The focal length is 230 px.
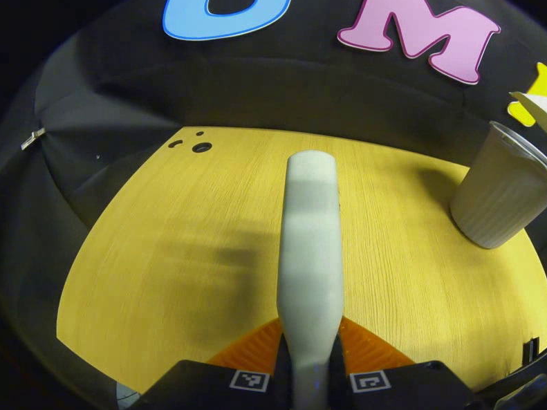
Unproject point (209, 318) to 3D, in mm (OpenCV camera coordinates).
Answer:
(-92, 170, 254)

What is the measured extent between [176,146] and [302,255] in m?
0.602

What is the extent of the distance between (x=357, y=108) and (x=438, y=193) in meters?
0.326

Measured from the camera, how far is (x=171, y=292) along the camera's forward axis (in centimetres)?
28.0

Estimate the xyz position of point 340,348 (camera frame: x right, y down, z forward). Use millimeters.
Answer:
(32, 85, 88)

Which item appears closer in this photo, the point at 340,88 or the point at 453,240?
the point at 453,240

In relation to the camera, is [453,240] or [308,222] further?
[453,240]

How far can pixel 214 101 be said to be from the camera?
552 millimetres

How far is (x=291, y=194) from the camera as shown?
0.138m

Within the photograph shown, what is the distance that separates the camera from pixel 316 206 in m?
0.129

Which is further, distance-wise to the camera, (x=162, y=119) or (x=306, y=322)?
(x=162, y=119)

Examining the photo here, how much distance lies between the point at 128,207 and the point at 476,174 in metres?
0.731

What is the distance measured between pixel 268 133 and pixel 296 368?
635mm

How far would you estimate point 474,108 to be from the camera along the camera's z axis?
1.161 feet

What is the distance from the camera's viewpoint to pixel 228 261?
0.322m

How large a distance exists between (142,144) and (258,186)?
50.4 centimetres

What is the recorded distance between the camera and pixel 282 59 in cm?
41.1

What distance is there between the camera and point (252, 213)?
0.394 m

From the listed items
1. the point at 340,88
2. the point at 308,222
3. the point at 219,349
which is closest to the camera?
the point at 308,222

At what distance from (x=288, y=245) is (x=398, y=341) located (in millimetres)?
264

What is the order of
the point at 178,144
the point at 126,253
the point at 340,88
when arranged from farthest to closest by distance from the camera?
the point at 178,144, the point at 340,88, the point at 126,253

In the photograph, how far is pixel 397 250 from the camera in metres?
0.330

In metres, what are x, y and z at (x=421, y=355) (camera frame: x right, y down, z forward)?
(0.199, 0.241, 0.188)
